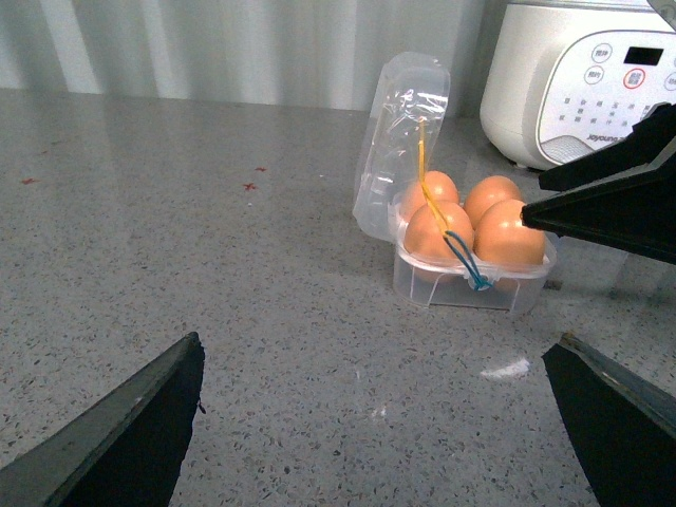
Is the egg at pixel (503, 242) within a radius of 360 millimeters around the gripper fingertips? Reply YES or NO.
YES.
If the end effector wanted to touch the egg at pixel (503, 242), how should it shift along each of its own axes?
90 millimeters to the right, 46 millimeters down, 144 millimeters forward.
